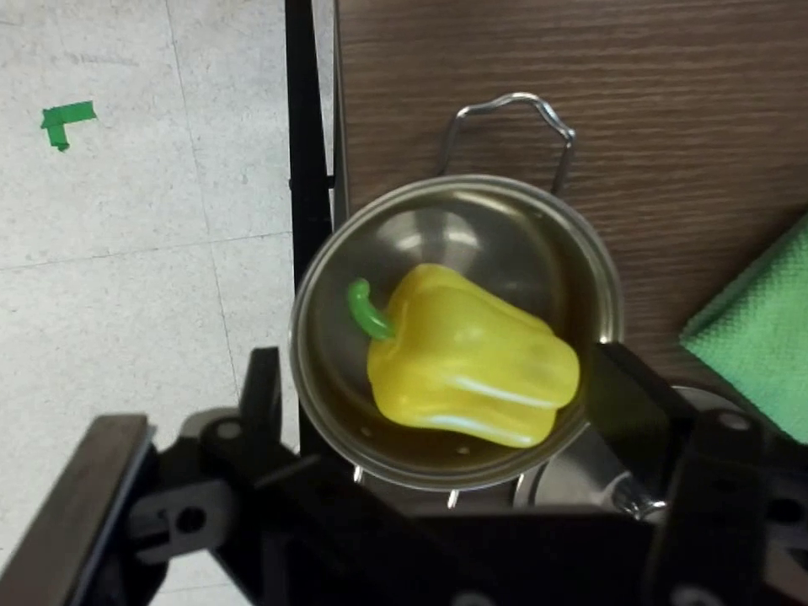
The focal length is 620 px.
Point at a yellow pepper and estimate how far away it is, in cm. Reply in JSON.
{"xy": [471, 363], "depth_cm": 17.4}
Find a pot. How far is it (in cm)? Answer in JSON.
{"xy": [482, 224], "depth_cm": 18.8}
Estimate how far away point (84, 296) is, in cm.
89.0
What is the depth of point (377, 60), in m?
0.187
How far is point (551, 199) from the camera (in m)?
0.166
